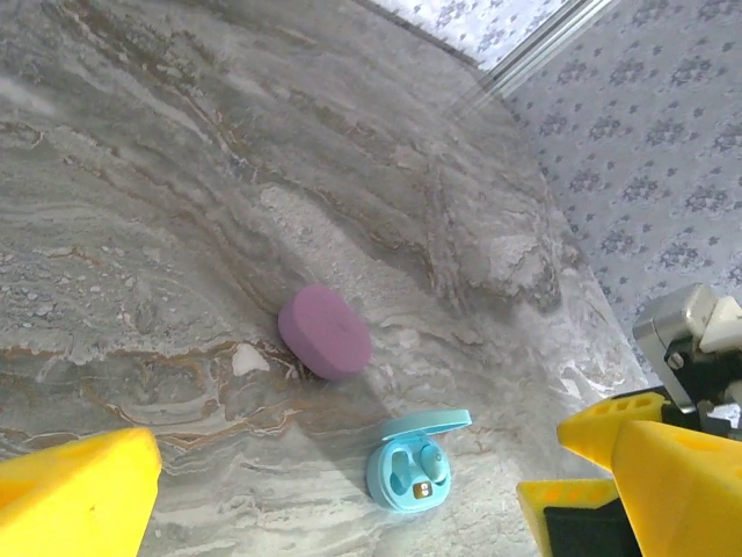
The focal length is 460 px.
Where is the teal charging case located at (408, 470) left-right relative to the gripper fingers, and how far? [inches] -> 0.6 in to the right, more or less.
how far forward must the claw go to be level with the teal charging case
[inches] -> 4.9 in ahead.
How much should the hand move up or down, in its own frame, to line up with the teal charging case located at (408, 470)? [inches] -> You'd move 5.7 in down.
